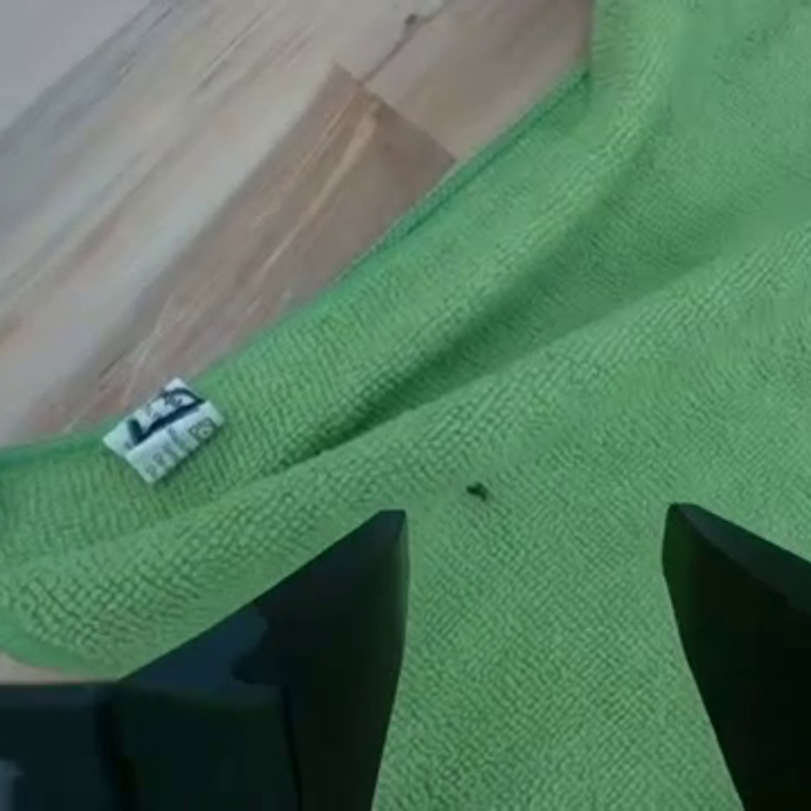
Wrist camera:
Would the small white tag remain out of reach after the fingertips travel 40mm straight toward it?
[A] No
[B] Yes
B
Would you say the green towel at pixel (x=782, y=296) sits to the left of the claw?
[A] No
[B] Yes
A
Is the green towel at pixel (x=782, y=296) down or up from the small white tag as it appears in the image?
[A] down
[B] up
B
